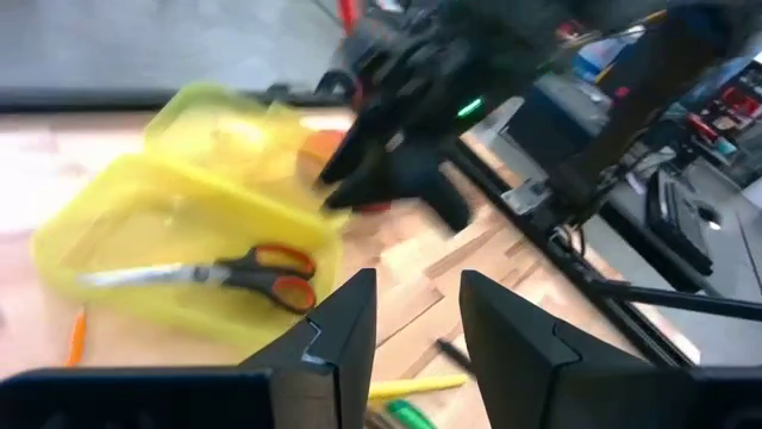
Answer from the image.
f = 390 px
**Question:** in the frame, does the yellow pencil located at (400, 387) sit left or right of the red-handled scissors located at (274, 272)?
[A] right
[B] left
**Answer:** A

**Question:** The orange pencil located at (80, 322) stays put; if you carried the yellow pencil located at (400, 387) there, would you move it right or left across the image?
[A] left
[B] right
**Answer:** A

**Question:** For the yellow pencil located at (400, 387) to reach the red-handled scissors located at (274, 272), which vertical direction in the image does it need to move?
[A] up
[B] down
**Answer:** A

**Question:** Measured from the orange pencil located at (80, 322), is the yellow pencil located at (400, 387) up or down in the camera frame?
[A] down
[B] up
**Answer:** A

